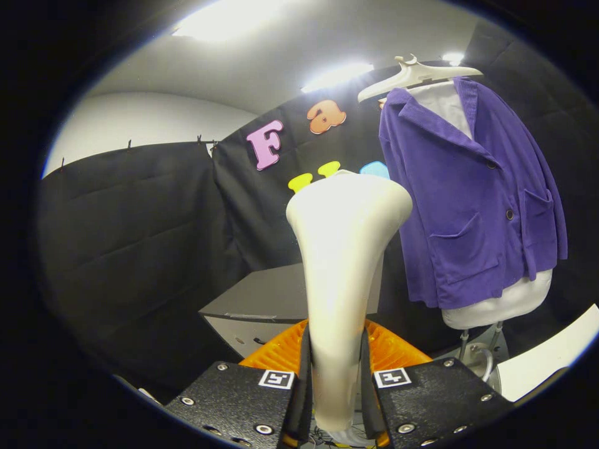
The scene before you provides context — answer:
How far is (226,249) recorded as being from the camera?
1183mm

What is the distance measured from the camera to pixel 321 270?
0.116 metres

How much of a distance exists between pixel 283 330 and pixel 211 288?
0.849 meters

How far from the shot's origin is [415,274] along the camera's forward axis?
16.61 inches

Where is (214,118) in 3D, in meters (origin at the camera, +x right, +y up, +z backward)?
(-1.052, 1.410, -1.939)

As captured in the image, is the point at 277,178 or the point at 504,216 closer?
the point at 504,216

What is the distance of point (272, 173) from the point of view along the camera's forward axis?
116.3cm

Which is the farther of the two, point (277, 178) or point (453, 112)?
point (277, 178)

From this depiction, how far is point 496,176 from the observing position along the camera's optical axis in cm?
25.2

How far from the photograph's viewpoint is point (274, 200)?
1.168 m

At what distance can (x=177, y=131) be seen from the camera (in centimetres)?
145.7

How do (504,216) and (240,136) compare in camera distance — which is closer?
(504,216)

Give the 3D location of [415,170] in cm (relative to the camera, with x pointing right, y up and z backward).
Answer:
(23.3, 13.2, -35.9)

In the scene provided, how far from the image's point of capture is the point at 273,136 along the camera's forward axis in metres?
1.128

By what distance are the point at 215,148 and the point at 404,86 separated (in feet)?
4.310

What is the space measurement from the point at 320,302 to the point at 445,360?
78mm

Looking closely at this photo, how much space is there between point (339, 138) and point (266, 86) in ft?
6.976
